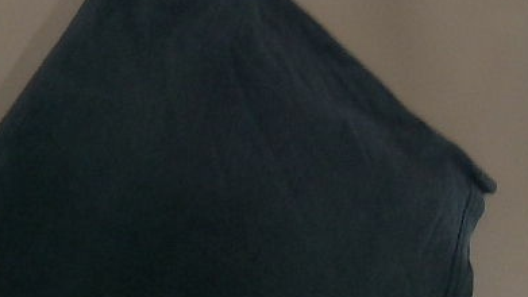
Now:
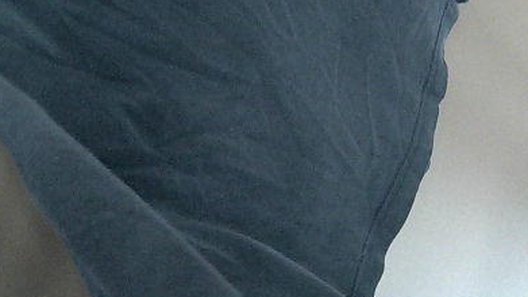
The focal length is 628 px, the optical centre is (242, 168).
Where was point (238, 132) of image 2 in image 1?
out of view
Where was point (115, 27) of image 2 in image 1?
out of view
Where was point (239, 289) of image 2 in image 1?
out of view
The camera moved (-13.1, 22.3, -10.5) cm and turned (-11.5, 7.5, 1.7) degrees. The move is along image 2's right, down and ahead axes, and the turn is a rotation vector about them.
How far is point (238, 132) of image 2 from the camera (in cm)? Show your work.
In image 1: out of view, so can't triangulate
Estimated depth: about 37.2 cm
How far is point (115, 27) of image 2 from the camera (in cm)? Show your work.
In image 1: out of view, so can't triangulate
Estimated depth: about 32.1 cm
